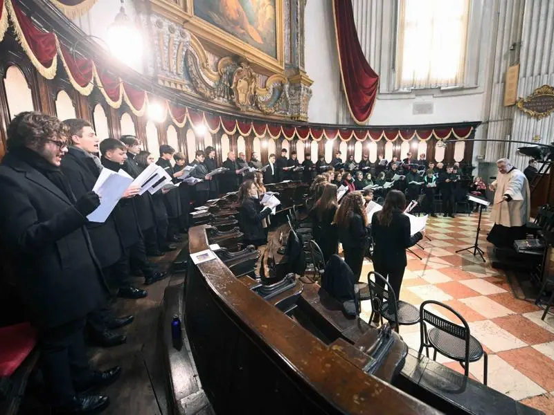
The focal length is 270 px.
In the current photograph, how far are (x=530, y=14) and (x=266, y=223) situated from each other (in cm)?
1308

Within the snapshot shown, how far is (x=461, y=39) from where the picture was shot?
12.0 m

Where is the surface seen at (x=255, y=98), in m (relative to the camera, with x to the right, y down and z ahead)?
(-0.75, -3.99, 9.87)

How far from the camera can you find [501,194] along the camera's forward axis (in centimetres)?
471

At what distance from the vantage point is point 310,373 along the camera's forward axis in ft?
2.64

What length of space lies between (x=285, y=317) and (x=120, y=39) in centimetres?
590

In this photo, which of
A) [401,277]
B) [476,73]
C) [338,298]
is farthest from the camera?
[476,73]

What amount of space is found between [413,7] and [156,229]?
1536 cm

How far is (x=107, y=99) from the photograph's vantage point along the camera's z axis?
13.5 feet

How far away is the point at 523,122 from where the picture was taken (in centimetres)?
1024

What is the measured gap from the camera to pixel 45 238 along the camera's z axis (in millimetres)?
1371

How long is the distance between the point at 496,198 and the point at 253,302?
5.54 metres

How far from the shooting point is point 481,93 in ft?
38.7

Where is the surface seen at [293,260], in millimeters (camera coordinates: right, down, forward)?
(200, 629, 3176)

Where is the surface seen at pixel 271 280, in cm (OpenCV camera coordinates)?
(-7, 96, 354)

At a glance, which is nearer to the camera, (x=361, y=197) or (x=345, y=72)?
(x=361, y=197)

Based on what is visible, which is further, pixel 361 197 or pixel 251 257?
pixel 361 197

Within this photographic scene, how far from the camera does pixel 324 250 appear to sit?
4149mm

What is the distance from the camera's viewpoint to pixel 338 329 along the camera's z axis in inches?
66.0

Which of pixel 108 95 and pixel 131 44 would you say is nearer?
pixel 108 95

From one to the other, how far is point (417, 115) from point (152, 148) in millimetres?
12628

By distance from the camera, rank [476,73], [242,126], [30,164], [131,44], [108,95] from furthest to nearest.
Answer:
[476,73], [242,126], [131,44], [108,95], [30,164]

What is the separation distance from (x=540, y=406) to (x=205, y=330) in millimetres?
2706
